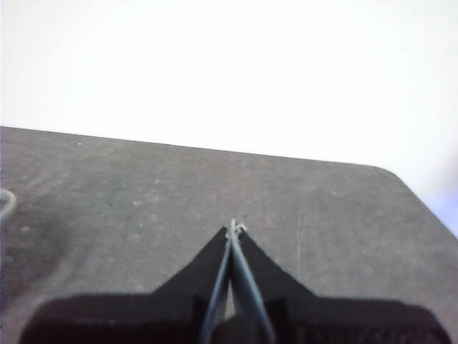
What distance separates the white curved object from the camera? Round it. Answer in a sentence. The white curved object appears at a camera distance of 31 cm.
